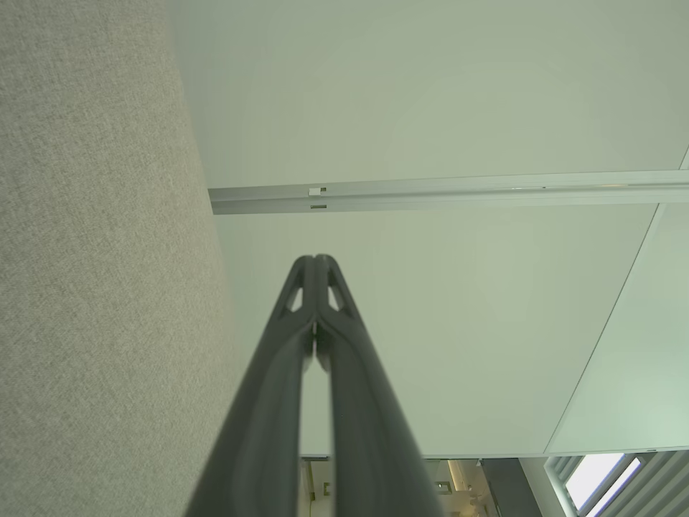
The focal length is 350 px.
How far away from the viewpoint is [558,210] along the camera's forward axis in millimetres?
749

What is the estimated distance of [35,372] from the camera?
0.472ft

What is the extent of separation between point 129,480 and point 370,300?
644mm

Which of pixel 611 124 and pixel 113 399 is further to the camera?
pixel 611 124

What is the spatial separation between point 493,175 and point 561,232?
21.2cm

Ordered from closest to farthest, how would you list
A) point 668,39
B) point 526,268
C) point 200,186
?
point 200,186, point 668,39, point 526,268

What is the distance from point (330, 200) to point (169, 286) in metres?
0.444

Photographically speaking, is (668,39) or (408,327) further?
(408,327)

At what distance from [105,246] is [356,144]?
1.630 ft

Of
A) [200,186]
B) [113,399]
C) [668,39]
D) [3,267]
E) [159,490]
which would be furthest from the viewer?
[668,39]

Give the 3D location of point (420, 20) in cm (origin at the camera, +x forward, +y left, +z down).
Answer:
(52.8, -11.6, -36.0)

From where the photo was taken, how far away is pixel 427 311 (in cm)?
85.4

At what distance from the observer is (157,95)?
266 millimetres

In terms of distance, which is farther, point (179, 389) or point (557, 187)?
point (557, 187)

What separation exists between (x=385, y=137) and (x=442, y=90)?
11.8 cm

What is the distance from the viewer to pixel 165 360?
0.872ft

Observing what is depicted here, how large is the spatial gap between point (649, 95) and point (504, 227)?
0.332 metres

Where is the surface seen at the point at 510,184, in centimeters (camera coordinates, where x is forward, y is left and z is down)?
(71.1, -32.1, -14.5)

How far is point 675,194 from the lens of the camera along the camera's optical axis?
0.750m

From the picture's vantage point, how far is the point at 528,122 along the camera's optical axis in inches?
25.56

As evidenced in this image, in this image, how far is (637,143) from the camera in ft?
2.278

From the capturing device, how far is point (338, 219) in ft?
2.320

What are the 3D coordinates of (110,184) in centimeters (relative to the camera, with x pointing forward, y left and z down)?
(20.0, 14.3, -4.6)
